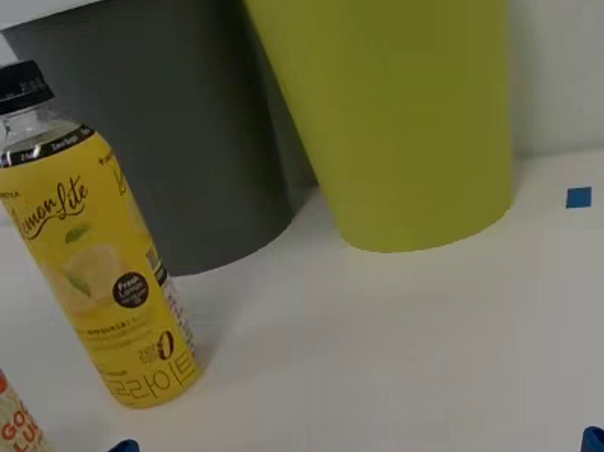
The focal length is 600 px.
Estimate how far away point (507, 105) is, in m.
0.46
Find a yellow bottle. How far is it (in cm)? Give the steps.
Pixel: (67, 197)
Edge pixels: (37, 260), (135, 206)
Size in the image = √((135 − 37)² + (260 − 206)²) = 112 px
Real size ≈ 6.0 cm
Distance = focal length × real size / size in the image = 600 × 6.0 / 112 = 32.1 cm
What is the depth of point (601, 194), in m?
0.48
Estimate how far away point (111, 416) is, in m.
0.38
